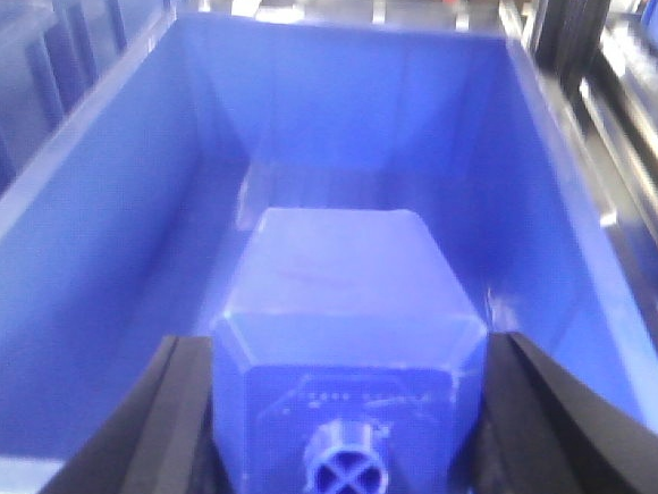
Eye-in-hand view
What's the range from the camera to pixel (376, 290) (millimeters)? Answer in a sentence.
In this image, the depth of pixel (376, 290) is roughly 89 mm.
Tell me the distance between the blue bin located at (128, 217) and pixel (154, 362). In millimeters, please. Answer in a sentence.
The estimated distance from pixel (154, 362) to the blue bin located at (128, 217) is 395 mm.
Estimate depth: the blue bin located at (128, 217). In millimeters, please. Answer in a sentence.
Relative to the camera, the blue bin located at (128, 217) sits at a depth of 466 mm.
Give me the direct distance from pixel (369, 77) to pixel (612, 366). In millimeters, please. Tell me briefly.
The estimated distance from pixel (612, 366) to pixel (369, 77) is 394 mm.
